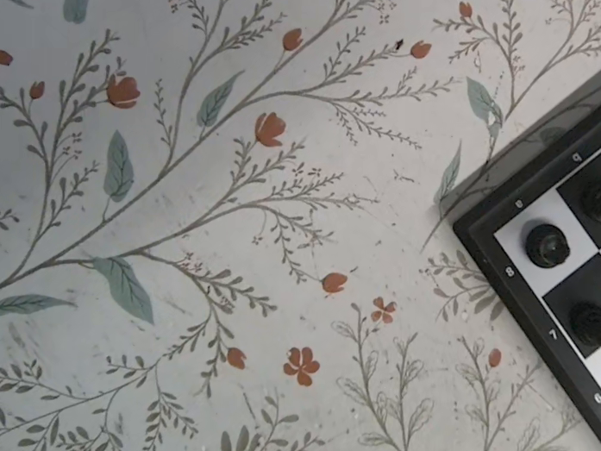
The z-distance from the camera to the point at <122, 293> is 30.5 cm.
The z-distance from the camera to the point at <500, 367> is 25.9 cm.
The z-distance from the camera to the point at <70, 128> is 30.9 cm.
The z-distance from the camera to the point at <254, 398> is 29.0 cm.
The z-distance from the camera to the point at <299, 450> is 28.5 cm.
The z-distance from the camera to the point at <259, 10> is 28.4 cm.
